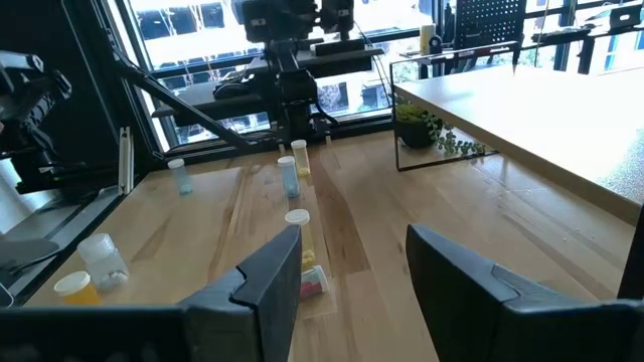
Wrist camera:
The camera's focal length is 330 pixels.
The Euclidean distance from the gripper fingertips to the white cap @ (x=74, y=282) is thirty-two centimetres.
